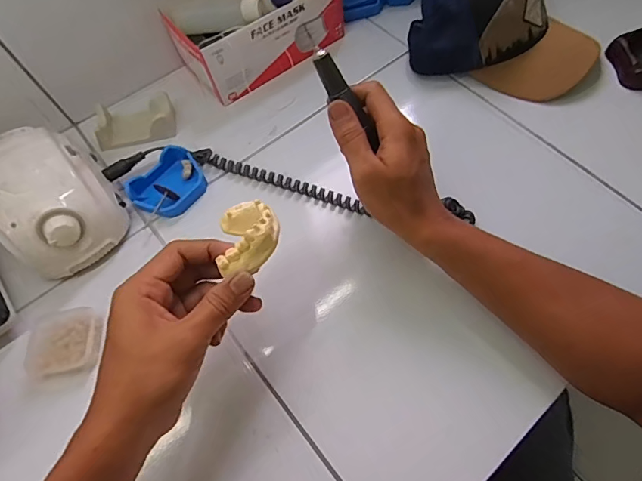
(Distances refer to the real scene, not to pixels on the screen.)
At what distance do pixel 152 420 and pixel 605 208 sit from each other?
1.603ft

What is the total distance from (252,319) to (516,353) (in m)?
0.249

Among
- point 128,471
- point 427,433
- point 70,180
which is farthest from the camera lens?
point 70,180

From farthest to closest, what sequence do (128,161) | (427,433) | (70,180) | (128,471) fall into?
(128,161)
(70,180)
(427,433)
(128,471)

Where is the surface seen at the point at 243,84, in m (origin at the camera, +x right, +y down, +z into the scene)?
(-0.091, -0.187, 0.527)

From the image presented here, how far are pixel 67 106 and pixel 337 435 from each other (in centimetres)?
48.7

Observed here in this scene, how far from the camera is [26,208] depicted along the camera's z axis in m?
0.433

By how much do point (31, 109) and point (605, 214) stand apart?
26.23 inches

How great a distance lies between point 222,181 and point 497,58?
1.208 feet

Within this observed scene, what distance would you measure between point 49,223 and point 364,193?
0.292 metres

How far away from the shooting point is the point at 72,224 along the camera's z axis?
43.5 cm

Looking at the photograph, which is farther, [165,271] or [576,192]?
[576,192]

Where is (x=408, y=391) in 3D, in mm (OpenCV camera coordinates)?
(78, 132, 379)

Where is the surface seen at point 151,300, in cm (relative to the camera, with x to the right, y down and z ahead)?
(-11.8, 4.2, 32.4)

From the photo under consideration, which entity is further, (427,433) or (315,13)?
(315,13)

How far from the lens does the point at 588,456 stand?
38.68 inches

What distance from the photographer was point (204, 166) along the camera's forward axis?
20.61 inches

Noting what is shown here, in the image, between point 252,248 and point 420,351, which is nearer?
point 252,248

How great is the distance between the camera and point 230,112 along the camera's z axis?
1.851 ft

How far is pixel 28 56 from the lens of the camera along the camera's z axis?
51.4 cm

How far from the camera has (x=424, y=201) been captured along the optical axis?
0.364 meters

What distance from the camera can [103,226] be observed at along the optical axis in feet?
1.502

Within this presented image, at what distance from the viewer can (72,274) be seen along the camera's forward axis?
47.0 centimetres
